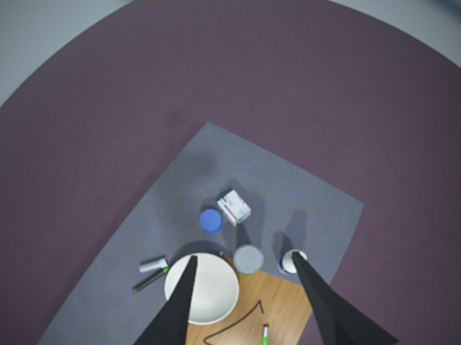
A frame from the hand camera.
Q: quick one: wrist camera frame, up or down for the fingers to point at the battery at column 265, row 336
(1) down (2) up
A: (1) down
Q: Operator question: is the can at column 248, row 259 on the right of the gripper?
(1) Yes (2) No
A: (1) Yes
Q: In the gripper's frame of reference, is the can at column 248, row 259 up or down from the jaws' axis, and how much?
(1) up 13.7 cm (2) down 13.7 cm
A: (2) down 13.7 cm
